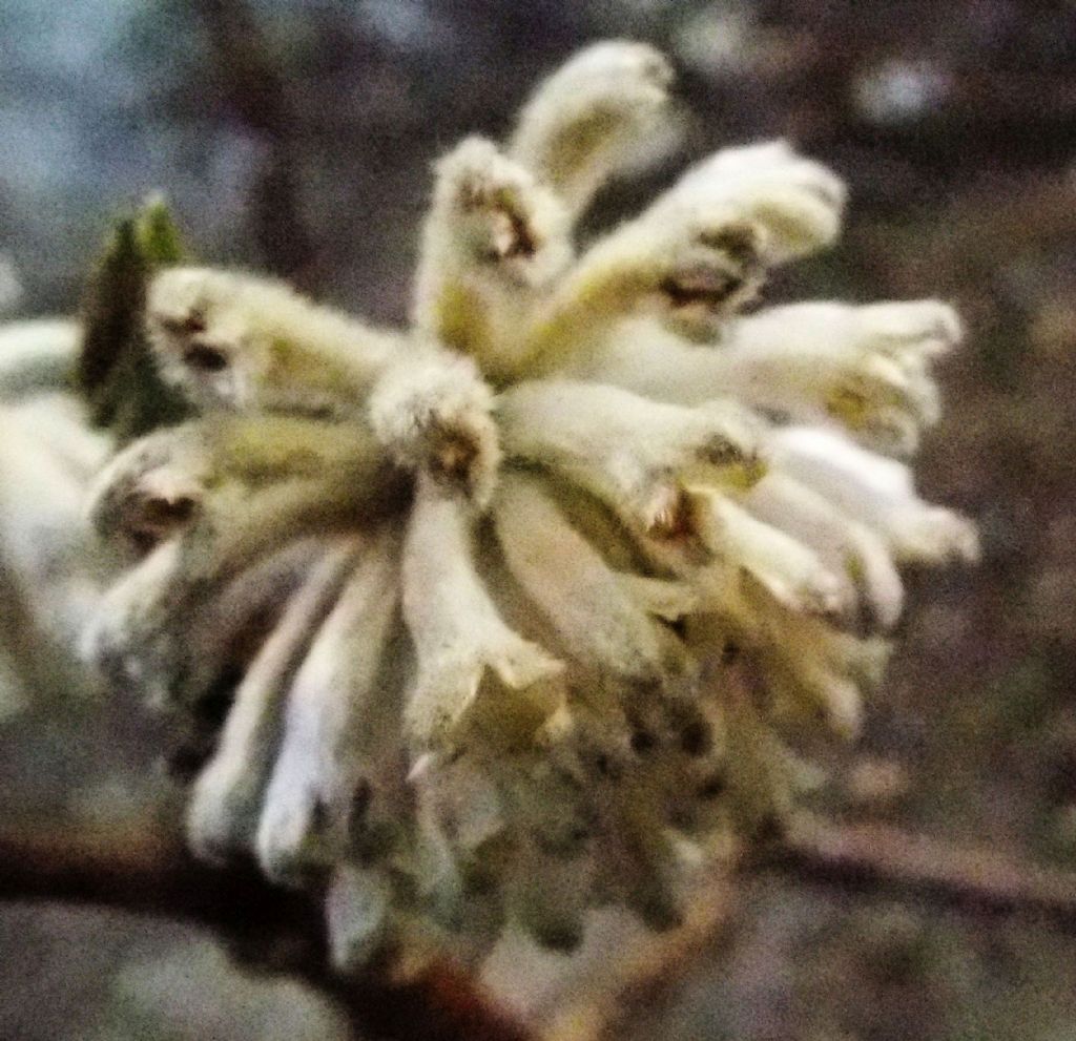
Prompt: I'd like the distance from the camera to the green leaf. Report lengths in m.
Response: approximately 0.123m

